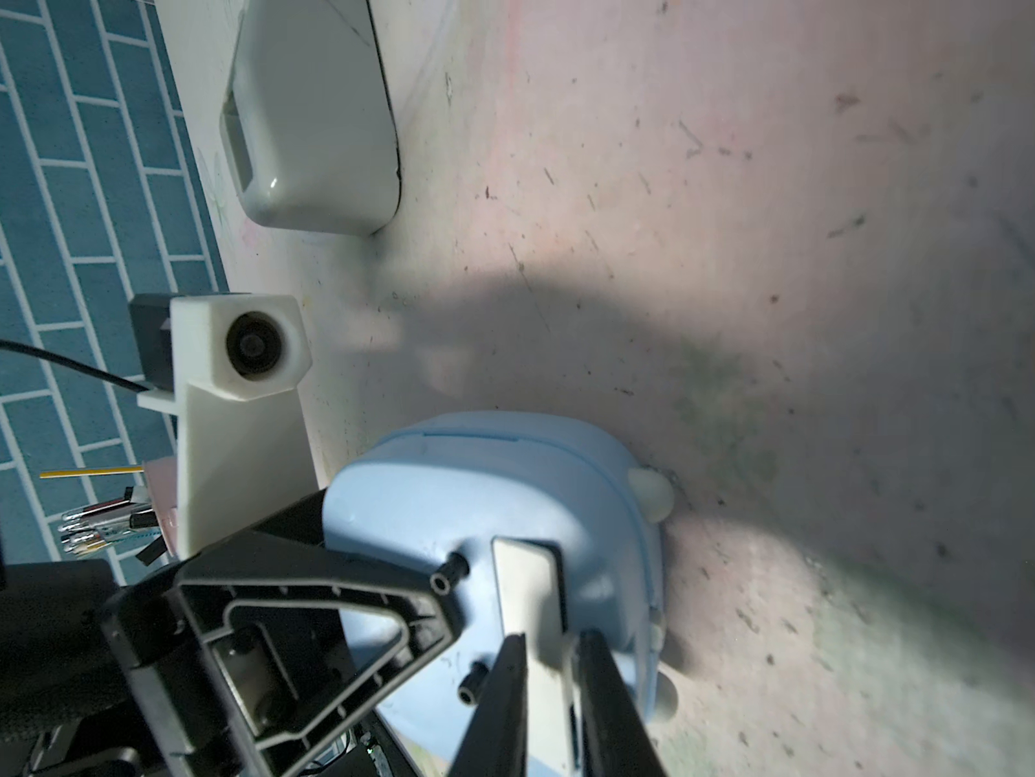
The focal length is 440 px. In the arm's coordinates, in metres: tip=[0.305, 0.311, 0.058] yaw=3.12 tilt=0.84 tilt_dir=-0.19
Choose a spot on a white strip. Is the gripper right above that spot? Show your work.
White strip: pixel (530, 593)
Spot straight below the gripper: (557, 642)
Offset right in the image ≈ -0.008 m
Offset up in the image ≈ 0.008 m
Image right, in the arm's axes = (cos(yaw), sin(yaw)) = (cos(3.12), sin(3.12)) = (-1.000, 0.022)
Image up, in the arm's axes = (-sin(yaw), cos(yaw)) = (-0.022, -1.000)
Move = offset right × image right + offset up × image up = -0.008 × (-1.000, 0.022) + 0.008 × (-0.022, -1.000) = (0.008, -0.008) m
Target = tip + move = (0.305, 0.311) + (0.008, -0.008) = (0.313, 0.303) m
Distance to move = √(0.008² + (-0.008)²) = 0.011 m
Lined up (within 0.02 m)? 0.011 < 0.02, so yes
